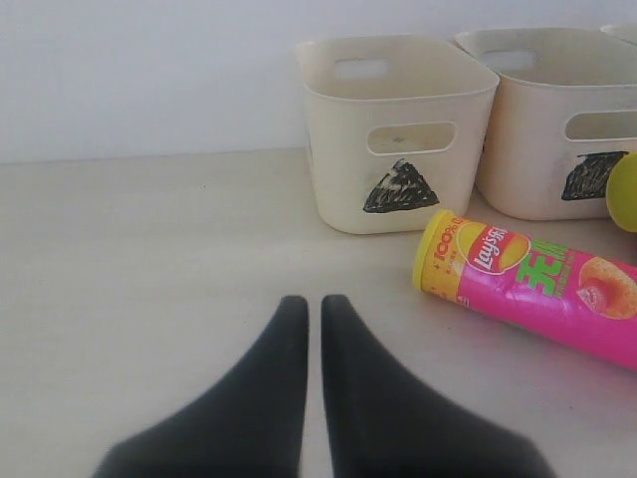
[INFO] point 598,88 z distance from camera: 40.4cm.
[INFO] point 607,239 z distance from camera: 47.3cm.
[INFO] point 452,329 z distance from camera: 37.8cm.
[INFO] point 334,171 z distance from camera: 45.5cm.
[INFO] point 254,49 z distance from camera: 61.8cm.
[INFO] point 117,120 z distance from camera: 65.3cm.
